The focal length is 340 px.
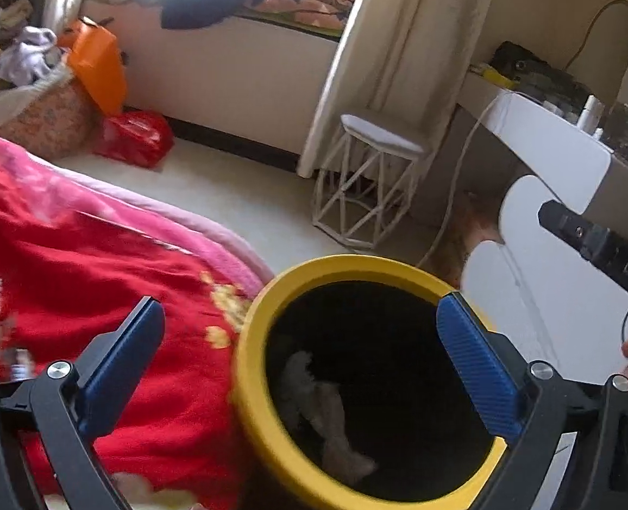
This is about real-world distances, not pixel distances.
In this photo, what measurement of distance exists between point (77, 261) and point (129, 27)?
1554 mm

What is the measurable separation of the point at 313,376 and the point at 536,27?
5.068 ft

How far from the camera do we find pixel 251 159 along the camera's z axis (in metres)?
1.544

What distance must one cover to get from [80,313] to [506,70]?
1440 millimetres

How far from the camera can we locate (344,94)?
43.86 inches

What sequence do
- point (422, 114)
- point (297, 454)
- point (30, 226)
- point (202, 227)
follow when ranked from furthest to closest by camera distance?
1. point (422, 114)
2. point (202, 227)
3. point (30, 226)
4. point (297, 454)

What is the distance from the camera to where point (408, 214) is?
1.552 meters

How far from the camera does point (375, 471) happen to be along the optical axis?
0.369 m

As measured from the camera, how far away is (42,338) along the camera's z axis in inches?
7.13

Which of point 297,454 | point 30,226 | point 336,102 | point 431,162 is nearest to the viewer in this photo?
point 297,454

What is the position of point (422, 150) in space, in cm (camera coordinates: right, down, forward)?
(36.0, -33.1, 101.5)

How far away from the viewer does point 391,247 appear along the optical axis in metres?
1.320

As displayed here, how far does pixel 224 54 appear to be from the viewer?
1.217 m

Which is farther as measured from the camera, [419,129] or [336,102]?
[419,129]

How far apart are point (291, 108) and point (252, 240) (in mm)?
636

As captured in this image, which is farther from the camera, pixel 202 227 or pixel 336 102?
pixel 336 102

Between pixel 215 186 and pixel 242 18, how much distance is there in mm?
731

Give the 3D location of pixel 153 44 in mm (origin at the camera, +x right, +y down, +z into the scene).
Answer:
(-742, -951, 1190)

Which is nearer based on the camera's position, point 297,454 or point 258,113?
point 297,454

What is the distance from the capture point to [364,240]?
4.226 feet

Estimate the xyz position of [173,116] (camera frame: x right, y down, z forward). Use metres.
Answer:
(-0.688, -0.661, 1.426)

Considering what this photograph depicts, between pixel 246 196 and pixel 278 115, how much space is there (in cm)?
40.5

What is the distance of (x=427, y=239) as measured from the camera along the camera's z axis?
4.770ft
